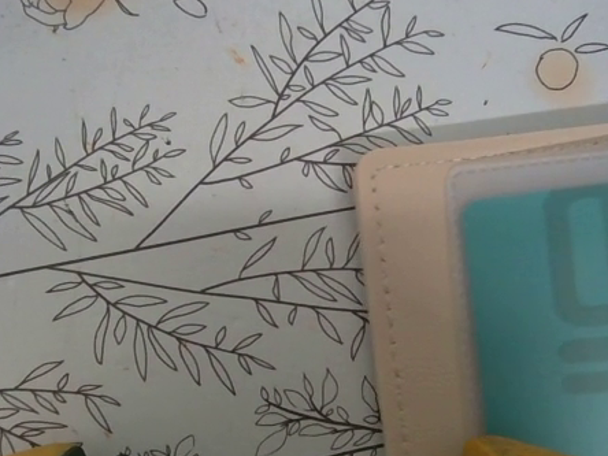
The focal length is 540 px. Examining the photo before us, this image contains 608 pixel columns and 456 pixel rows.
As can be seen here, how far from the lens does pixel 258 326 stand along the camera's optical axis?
9.7 cm

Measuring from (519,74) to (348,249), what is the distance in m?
0.047

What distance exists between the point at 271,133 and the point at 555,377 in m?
0.068

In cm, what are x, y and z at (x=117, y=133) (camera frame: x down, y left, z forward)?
(-1.7, 3.3, 9.5)

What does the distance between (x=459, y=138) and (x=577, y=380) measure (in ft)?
0.161

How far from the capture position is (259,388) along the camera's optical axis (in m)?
0.096

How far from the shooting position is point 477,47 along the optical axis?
0.106 meters

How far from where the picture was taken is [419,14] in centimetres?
10.5

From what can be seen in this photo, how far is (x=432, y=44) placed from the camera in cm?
10.5

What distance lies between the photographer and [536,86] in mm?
108

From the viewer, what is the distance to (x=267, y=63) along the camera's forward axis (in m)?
0.100

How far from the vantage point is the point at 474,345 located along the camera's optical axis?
9.9 cm

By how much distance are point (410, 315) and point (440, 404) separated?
0.056 feet

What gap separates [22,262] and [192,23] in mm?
52

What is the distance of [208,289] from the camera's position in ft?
0.314

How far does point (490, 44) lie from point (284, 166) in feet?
0.150

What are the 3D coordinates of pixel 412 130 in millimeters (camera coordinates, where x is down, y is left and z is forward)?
(-18, -20, 103)

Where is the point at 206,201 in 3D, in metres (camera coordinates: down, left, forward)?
(-0.005, 0.018, 0.097)
